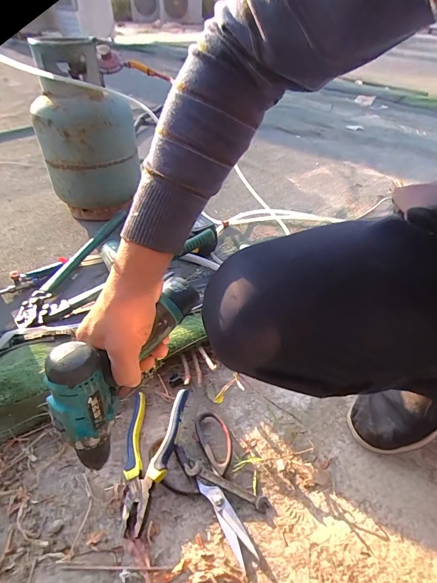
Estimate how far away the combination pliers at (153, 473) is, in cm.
47.4
